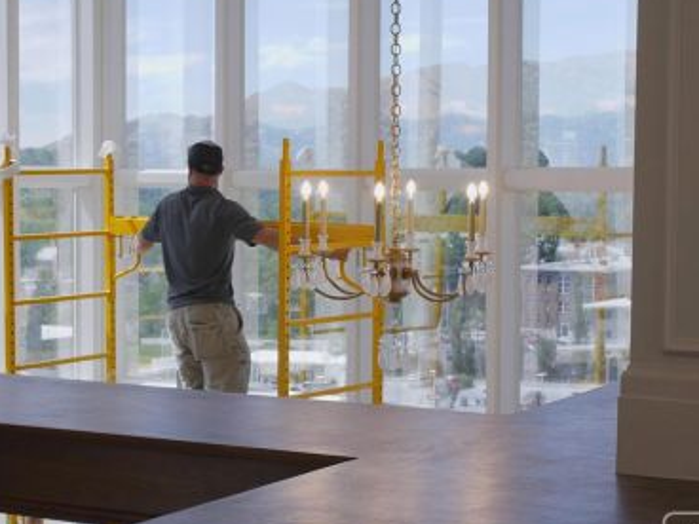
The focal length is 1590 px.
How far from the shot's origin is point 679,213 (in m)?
2.69

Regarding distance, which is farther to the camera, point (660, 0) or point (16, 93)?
point (16, 93)

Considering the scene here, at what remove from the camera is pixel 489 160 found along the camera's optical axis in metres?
7.74

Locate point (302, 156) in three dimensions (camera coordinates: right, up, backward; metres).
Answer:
(-0.21, 0.48, -7.26)

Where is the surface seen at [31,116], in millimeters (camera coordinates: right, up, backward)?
(-1741, 795, -8709)

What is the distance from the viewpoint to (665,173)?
2692mm

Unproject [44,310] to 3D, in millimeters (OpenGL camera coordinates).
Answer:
(-1659, -264, -8658)

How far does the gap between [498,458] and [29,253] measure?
19.8 feet

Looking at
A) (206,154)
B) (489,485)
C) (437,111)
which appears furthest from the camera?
(437,111)

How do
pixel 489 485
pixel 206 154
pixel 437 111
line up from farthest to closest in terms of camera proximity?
pixel 437 111, pixel 206 154, pixel 489 485

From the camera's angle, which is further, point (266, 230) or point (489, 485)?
point (266, 230)

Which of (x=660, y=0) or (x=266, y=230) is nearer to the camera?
(x=660, y=0)

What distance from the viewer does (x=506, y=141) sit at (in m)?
7.73

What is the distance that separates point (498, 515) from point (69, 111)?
22.8ft

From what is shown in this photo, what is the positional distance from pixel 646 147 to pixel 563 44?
16.4 ft

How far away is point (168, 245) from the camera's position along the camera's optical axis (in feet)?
22.6

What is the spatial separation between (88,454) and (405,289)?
2203mm

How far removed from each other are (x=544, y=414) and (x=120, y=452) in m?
0.98

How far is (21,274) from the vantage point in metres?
8.52

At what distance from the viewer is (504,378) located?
7.82m

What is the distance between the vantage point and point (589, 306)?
7655mm

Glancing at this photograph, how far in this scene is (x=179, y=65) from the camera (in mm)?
8782

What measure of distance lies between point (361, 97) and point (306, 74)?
0.38m
